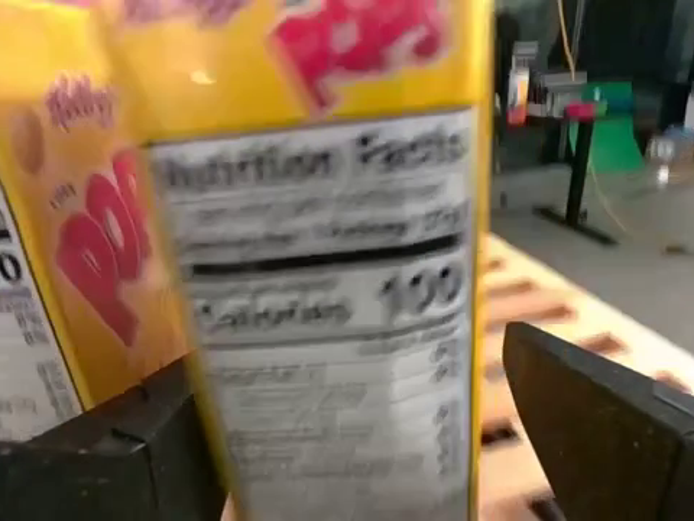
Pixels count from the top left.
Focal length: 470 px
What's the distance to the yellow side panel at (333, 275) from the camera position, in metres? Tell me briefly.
The distance from the camera to the yellow side panel at (333, 275) is 0.05 meters.
